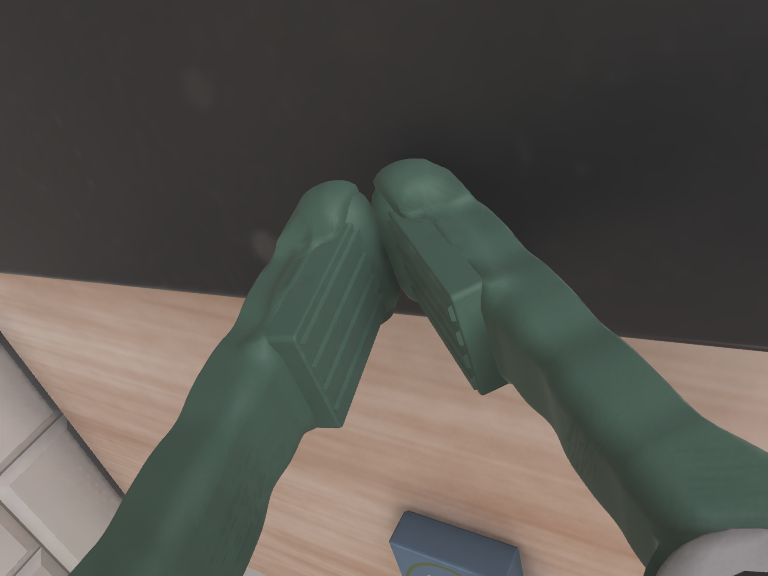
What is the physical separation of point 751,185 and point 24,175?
196 millimetres

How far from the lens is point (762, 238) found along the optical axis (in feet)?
0.345

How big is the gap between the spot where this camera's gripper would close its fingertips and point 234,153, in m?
0.044

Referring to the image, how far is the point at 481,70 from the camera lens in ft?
0.374

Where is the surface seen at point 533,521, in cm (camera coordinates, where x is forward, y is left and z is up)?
(28.7, -6.4, -10.0)

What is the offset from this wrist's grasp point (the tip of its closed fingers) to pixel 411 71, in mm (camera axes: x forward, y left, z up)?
(-14, -5, 27)

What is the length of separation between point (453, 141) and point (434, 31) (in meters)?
0.020

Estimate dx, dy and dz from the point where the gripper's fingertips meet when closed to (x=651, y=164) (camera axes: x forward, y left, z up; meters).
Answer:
(-0.027, -0.043, 0.008)

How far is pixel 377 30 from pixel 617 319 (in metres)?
0.069

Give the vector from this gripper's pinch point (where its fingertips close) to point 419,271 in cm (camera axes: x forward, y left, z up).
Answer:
(-2.8, -0.5, -0.9)

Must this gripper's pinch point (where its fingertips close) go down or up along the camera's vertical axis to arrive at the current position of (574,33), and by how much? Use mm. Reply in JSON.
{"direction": "up", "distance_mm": 28}

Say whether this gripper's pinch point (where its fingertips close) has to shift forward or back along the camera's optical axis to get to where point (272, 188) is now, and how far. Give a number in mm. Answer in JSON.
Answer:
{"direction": "forward", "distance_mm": 18}

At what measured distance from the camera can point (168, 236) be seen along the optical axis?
18.3 centimetres

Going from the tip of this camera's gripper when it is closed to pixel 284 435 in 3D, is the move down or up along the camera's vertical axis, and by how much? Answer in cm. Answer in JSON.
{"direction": "down", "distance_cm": 3.5}

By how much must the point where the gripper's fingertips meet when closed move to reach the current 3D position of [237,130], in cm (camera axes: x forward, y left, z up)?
(1.5, 3.3, 2.3)

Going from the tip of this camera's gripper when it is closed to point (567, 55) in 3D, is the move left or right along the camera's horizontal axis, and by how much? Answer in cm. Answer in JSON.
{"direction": "right", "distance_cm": 2.9}

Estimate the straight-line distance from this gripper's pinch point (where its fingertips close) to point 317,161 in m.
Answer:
0.022

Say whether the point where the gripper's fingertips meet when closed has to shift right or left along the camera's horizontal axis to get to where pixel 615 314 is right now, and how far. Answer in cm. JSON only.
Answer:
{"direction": "right", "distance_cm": 4.3}

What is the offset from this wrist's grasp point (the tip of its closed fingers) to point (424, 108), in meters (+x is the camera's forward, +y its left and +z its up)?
(-0.012, -0.007, 0.021)

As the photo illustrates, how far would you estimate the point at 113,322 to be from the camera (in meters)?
0.356
